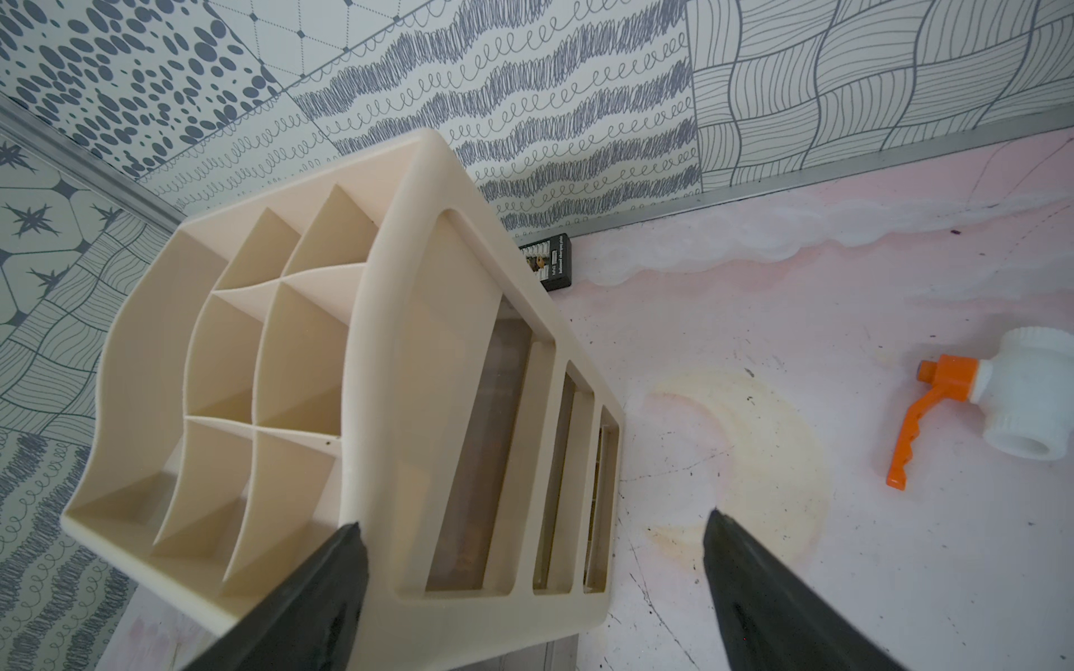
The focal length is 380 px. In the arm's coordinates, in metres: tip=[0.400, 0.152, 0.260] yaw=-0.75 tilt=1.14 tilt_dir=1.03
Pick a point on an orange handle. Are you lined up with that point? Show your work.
Orange handle: pixel (952, 373)
Where the gripper would land if it went straight down: (669, 597)
Error right in the image ~ 0.206 m
Error up in the image ~ 0.109 m
Image right, in the arm's axes = (cos(yaw), sin(yaw)) = (cos(-0.75), sin(-0.75)) = (0.732, -0.682)
Image up, in the arm's axes = (-sin(yaw), cos(yaw)) = (0.682, 0.732)
Move = error right * image right + error up * image up = 0.206 * (0.732, -0.682) + 0.109 * (0.682, 0.732) = (0.225, -0.061) m
Target = tip + move = (0.400, 0.152) + (0.225, -0.061) = (0.625, 0.091) m
Distance to move = sqrt(0.225**2 + (-0.061)**2) = 0.233 m
Lined up (within 0.02 m)? 0.233 >= 0.02, so no
